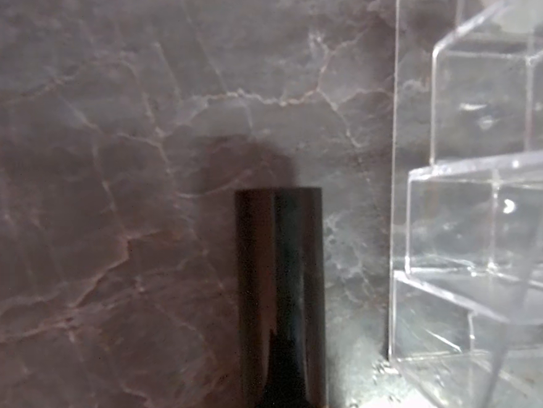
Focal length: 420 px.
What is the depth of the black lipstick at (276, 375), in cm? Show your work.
Actual size: about 1.8 cm
Edge pixels: (242, 377), (325, 374)
Apparent size = sqrt((325 - 242)^2 + (377 - 374)^2) = 83 px
Distance = focal length * actual size / apparent size = 420 * 1.8 / 83 = 9.1 cm
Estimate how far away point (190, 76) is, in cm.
9.7
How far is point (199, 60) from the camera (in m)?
0.10
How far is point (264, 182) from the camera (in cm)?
10.2
